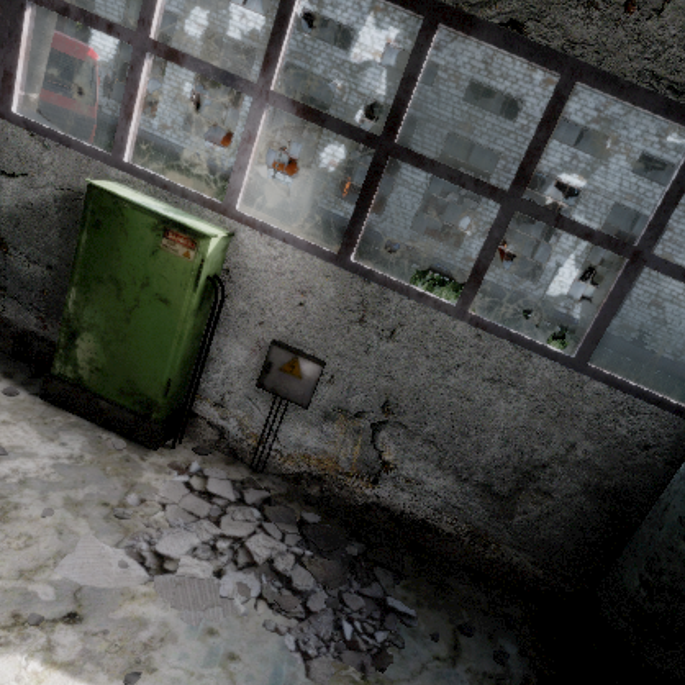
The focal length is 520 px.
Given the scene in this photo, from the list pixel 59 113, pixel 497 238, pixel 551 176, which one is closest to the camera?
pixel 497 238

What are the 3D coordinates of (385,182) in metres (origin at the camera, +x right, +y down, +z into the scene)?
(3.93, -13.34, 45.18)

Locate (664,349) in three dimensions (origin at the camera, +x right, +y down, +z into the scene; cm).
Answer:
(1711, 44, 2634)

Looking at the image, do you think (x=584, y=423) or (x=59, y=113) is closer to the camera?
(x=584, y=423)

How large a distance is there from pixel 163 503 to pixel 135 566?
2.75ft

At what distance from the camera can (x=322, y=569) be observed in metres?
4.96

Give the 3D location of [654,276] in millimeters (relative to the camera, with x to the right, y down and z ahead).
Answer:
(16029, -3331, 25731)

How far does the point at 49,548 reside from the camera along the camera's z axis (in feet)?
14.2

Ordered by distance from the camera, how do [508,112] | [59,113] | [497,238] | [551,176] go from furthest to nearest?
[508,112], [551,176], [59,113], [497,238]

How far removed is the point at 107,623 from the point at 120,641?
18 centimetres

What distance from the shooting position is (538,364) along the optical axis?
518 centimetres

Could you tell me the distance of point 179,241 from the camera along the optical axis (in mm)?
5323

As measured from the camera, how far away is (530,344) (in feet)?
17.1

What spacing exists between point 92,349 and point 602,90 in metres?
5.59

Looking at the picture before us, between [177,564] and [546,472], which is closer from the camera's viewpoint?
[177,564]

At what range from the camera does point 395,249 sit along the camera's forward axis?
24272 mm

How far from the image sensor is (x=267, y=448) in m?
6.16

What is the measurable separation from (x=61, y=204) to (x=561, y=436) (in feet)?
19.4

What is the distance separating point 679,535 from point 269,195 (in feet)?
71.6

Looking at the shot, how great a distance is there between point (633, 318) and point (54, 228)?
89.9ft

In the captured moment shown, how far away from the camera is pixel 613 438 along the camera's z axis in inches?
203

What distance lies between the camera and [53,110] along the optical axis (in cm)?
1300

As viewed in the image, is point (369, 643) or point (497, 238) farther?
point (497, 238)
